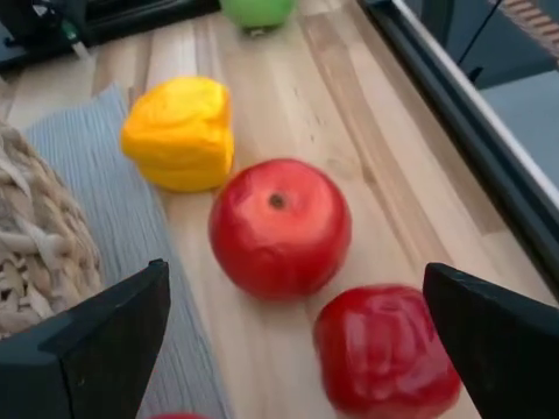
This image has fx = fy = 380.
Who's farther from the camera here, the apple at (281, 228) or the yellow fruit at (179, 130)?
the yellow fruit
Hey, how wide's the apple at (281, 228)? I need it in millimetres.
73 mm
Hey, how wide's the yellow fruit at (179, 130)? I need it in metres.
0.075 m
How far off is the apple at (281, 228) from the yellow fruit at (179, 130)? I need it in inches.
4.3 in
